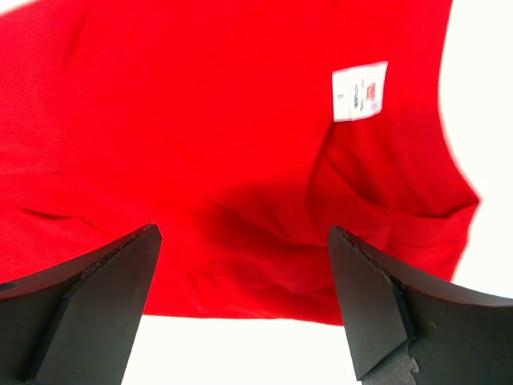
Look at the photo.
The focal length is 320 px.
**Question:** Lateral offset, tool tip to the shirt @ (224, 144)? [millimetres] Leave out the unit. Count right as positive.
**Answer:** -14

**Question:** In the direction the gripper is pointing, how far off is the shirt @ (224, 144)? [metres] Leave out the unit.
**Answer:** 0.07

